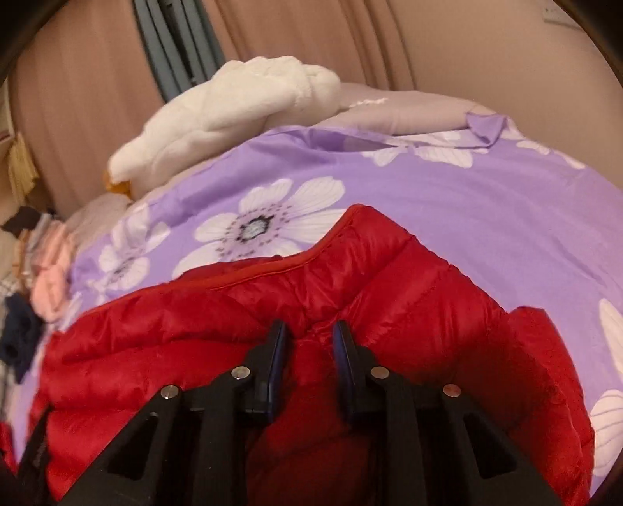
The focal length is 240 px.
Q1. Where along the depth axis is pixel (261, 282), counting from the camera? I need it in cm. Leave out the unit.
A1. 14.1

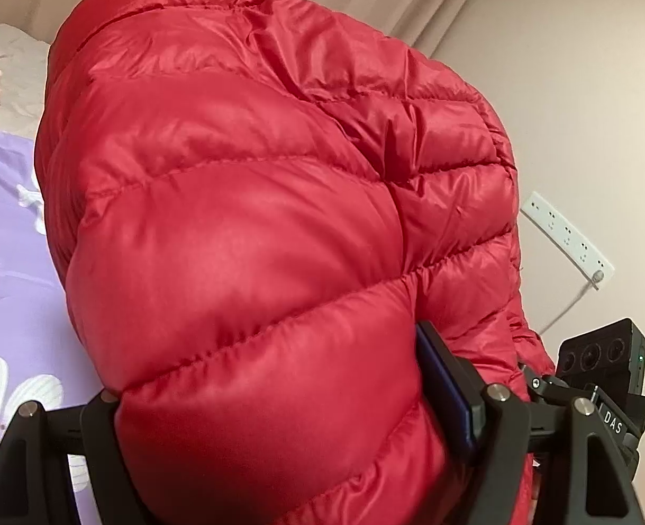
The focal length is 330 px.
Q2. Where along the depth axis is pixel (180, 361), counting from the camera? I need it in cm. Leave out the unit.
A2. 5.8

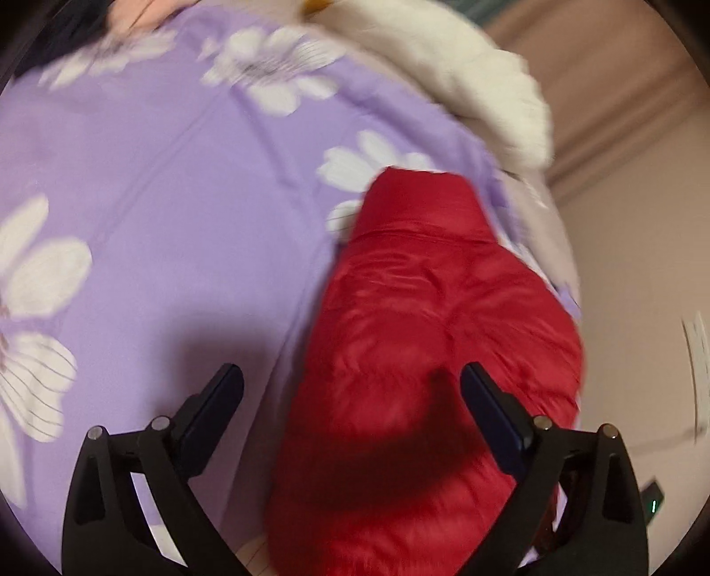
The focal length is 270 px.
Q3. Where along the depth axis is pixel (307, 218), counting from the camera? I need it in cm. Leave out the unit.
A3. 24.2

